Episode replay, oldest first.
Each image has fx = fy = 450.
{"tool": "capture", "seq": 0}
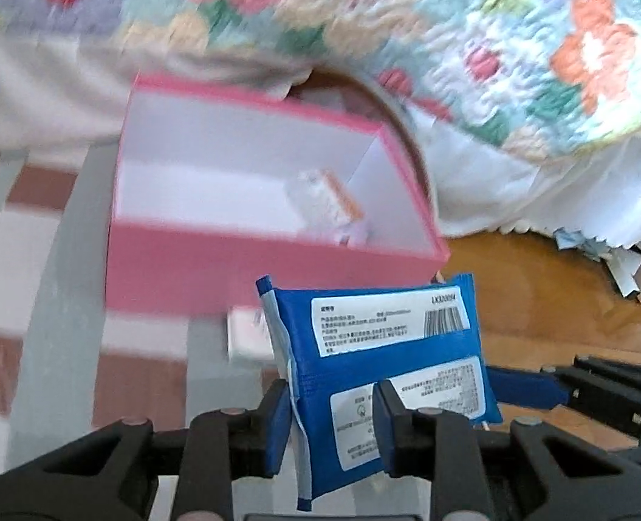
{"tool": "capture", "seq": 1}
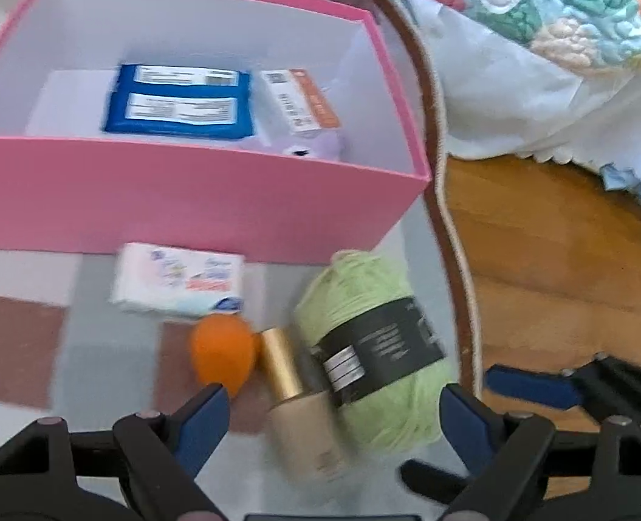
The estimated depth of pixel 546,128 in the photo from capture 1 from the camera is 424 millimetres.
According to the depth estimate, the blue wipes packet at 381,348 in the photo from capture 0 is 146 millimetres from the camera.
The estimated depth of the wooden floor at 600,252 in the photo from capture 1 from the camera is 508 millimetres.
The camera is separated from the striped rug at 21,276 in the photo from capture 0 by 323 millimetres.
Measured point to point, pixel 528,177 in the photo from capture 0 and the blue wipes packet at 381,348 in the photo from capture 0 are 492 millimetres apart.
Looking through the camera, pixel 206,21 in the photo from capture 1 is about 342 millimetres away.
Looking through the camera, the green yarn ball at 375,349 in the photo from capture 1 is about 242 millimetres away.
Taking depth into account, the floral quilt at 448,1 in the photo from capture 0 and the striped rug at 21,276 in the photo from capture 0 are 477 millimetres apart.
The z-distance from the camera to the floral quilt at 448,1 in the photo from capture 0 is 397 millimetres.
